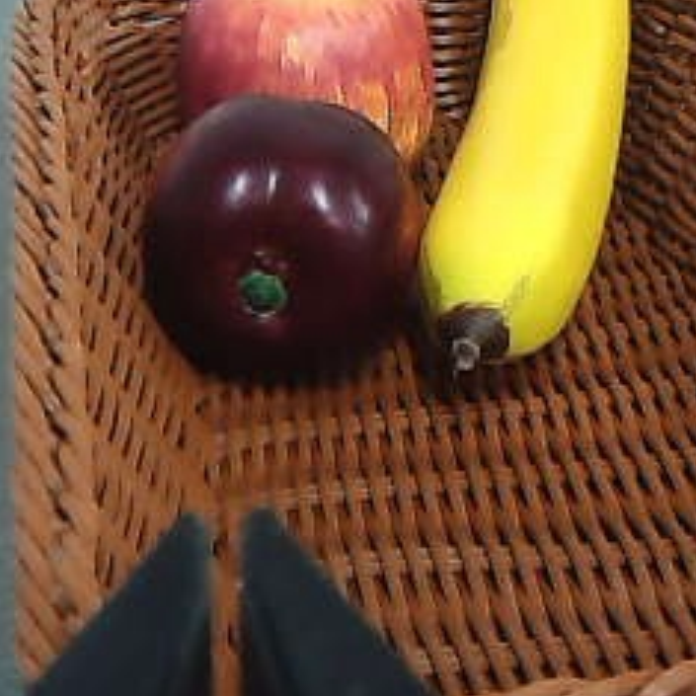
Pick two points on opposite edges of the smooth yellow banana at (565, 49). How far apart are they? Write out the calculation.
Actual size ≈ 3.8 cm
Edge pixels: (487, 35), (629, 62)
Size in pixels = √((629 - 487)² + (62 - 35)²) = 145 px
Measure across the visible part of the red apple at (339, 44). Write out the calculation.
Actual size ≈ 6.7 cm
Edge pixels: (184, 14), (431, 62)
Size in pixels = √((431 - 184)² + (62 - 14)²) = 252 px
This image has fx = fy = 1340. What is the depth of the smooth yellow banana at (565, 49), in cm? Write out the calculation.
Distance from the camera = focal length · actual size / size in pixels = 1340 · 3.8 / 145 = 35.1 cm
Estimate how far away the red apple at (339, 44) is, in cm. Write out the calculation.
Distance from the camera = focal length · actual size / size in pixels = 1340 · 6.7 / 252 = 35.6 cm
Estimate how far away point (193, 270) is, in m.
0.292
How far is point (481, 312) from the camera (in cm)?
27.5
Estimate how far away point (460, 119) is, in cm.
39.4
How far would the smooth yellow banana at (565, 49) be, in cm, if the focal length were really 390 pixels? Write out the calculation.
Distance from the camera = focal length · actual size / size in pixels = 390 · 3.8 / 145 = 10.2 cm
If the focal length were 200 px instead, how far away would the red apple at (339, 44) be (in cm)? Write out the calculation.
Distance from the camera = focal length · actual size / size in pixels = 200 · 6.7 / 252 = 5.3 cm
